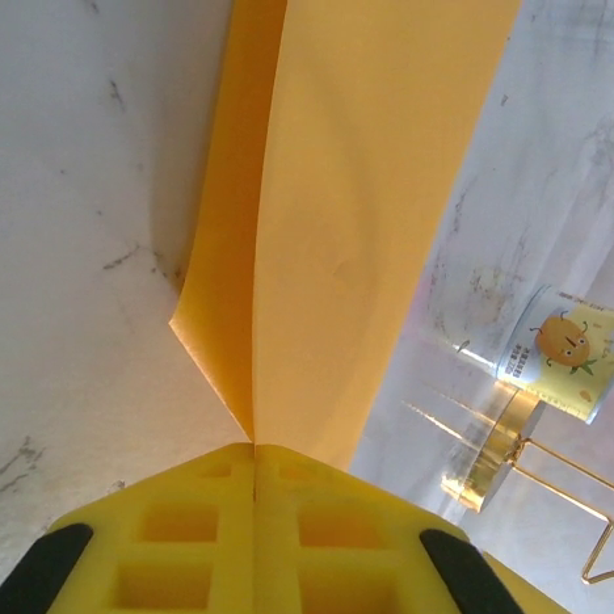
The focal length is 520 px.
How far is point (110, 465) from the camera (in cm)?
9.3
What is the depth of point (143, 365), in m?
0.088
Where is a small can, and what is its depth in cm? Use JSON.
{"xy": [571, 347], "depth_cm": 31.7}
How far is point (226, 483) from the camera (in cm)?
7.5
